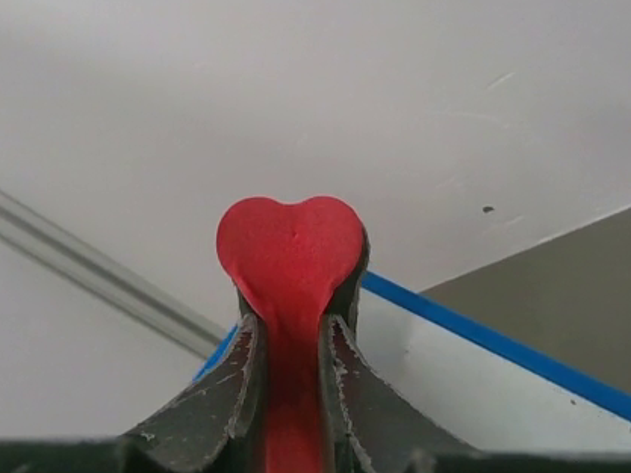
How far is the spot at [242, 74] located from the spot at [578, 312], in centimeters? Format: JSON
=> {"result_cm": 21.4}
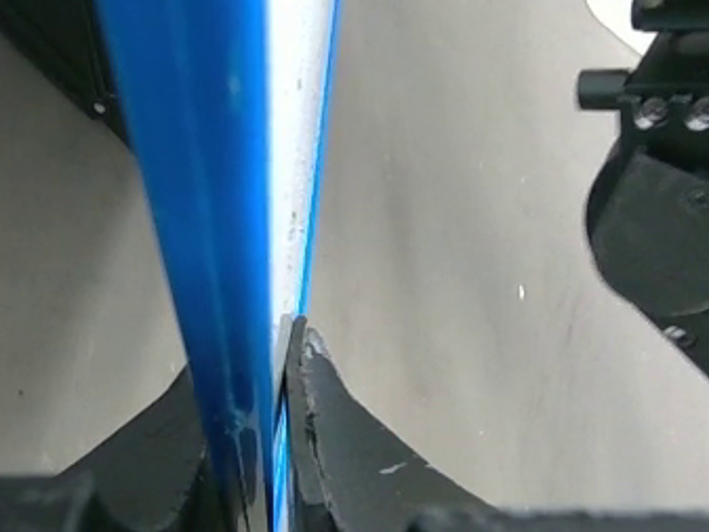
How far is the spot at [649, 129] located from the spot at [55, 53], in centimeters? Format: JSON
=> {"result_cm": 13.5}
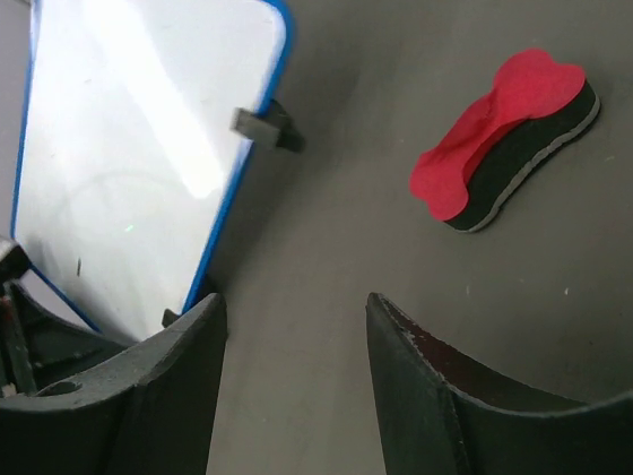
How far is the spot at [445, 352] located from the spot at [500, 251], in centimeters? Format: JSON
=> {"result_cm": 8.5}
